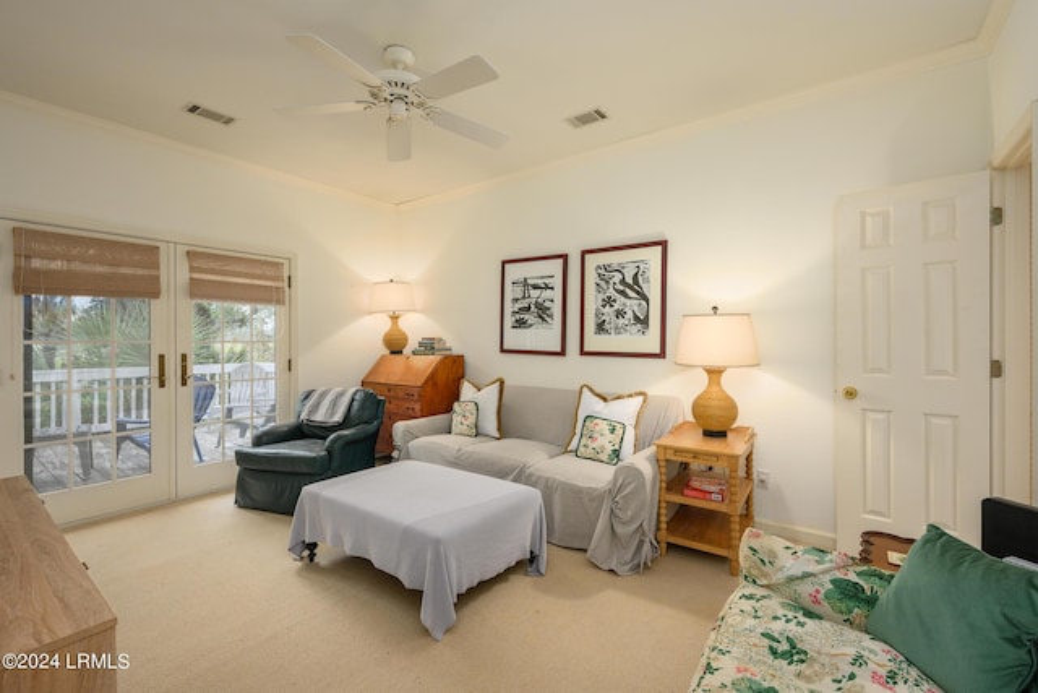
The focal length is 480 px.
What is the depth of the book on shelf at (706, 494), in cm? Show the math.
Edge pixels: (682, 491), (724, 499)
Real span ≈ 24.5 cm
Span in pixels = sqrt((724 - 682)^2 + (499 - 491)^2) = 43 px
Depth = focal length * real span / span in pixels = 480 * 24.5 / 43 = 273.5 cm
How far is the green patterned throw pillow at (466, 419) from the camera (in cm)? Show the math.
Edge pixels: (464, 400), (464, 437)
Real span ≈ 30.5 cm
Span in pixels = 437 - 400 = 37 px
Depth = focal length * real span / span in pixels = 480 * 30.5 / 37 = 395.7 cm
